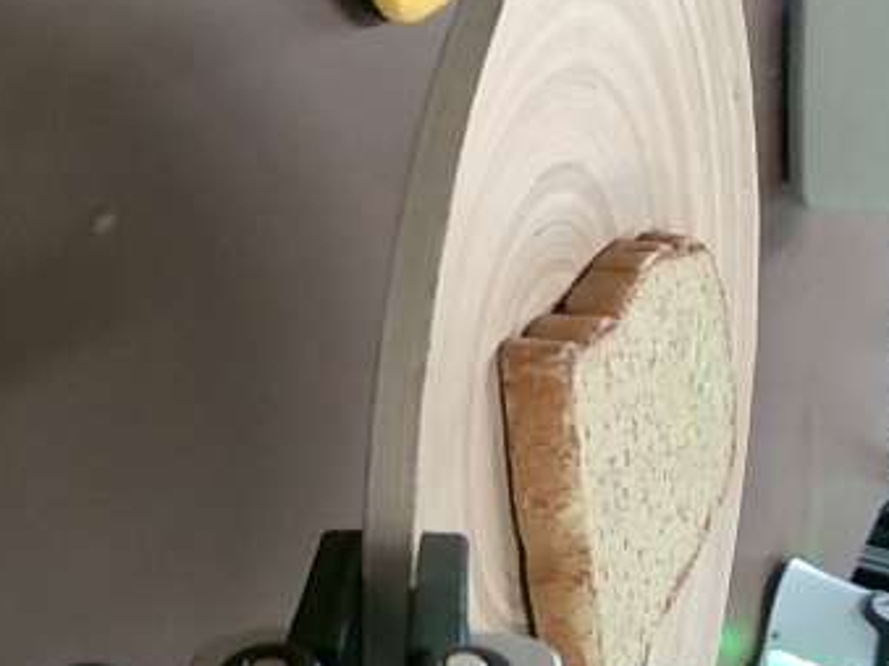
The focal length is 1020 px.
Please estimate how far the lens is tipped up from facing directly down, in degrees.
57°
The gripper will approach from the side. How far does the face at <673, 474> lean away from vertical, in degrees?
86°
